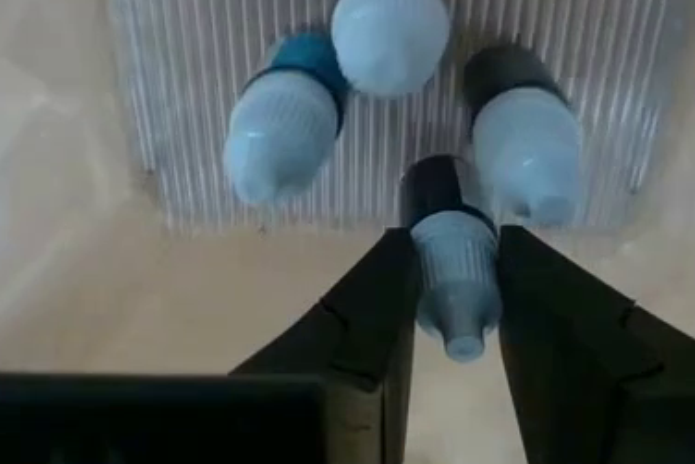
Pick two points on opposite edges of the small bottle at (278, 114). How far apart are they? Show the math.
Physical size ≈ 1.8 cm
Opposite edges: (244, 93), (332, 147)
Size in the image = √((332 - 244)² + (147 - 93)²) = 103 px
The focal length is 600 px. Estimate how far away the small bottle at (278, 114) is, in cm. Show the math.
Depth = focal length · physical size / size in the image = 600 · 1.8 / 103 = 10.5 cm
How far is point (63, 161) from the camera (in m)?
0.147
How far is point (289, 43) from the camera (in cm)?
12.5
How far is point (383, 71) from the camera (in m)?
0.088
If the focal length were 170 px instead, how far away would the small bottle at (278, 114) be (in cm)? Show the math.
Depth = focal length · physical size / size in the image = 170 · 1.8 / 103 = 3.0 cm
